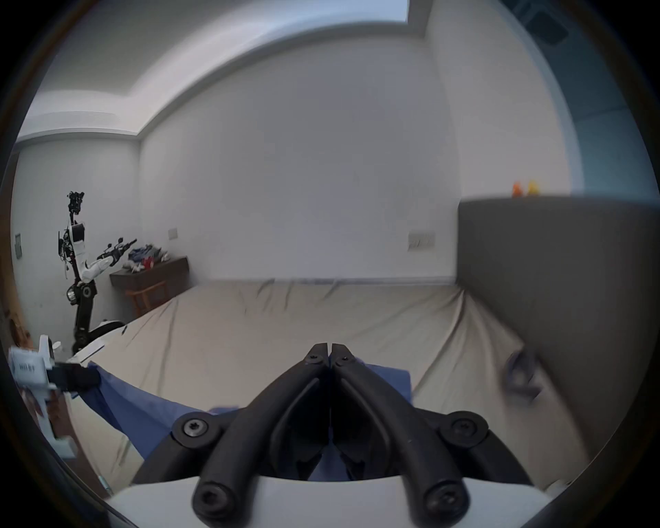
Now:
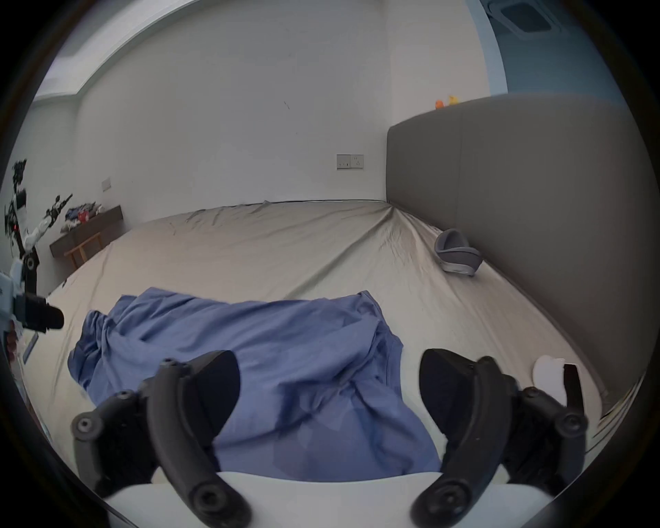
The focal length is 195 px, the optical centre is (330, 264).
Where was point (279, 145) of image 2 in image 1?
[350, 224]
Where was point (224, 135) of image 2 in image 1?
[294, 209]
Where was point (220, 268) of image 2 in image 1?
hidden
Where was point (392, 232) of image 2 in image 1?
[464, 344]
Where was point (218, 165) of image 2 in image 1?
[289, 239]
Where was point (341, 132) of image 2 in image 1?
[412, 210]
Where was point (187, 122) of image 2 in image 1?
[255, 191]
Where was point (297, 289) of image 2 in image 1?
hidden
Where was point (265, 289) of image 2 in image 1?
hidden
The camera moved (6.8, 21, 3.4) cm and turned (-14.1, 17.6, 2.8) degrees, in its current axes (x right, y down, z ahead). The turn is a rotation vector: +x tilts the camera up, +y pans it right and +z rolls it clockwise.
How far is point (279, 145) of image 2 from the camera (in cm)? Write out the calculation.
Same point in image 1: (350, 224)
Lens distortion: too large to triangulate
Estimated depth ≈ 104.7 cm
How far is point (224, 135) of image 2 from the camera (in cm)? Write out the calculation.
Same point in image 1: (294, 209)
Lens distortion: too large to triangulate
Estimated depth ≈ 95.6 cm
